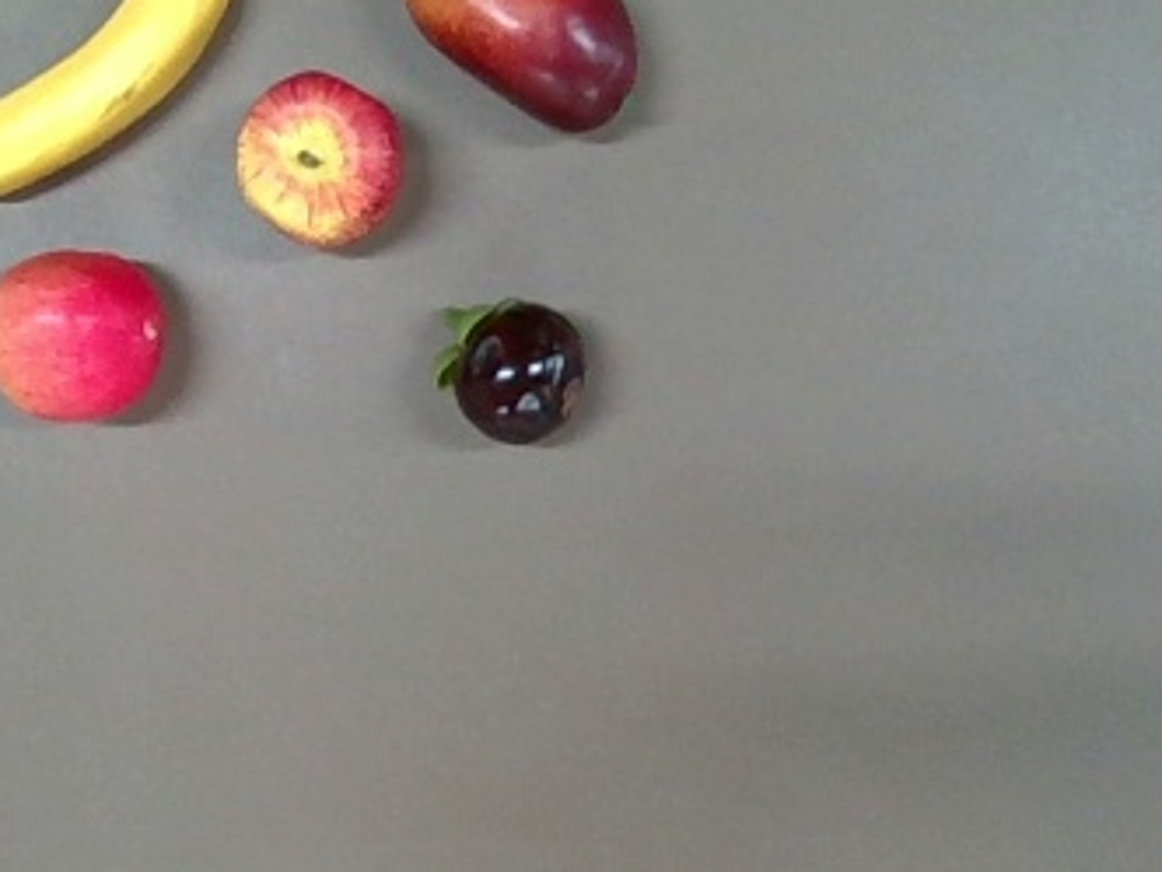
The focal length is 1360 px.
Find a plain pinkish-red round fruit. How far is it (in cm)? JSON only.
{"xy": [64, 334], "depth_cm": 57.6}
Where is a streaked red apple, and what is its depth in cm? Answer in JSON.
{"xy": [323, 141], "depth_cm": 55.9}
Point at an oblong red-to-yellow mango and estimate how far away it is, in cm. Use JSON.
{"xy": [509, 1], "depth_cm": 55.0}
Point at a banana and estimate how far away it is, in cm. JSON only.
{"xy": [64, 113], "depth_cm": 59.1}
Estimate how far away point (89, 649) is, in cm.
66.5
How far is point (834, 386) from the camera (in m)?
0.62
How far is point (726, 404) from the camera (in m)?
0.62
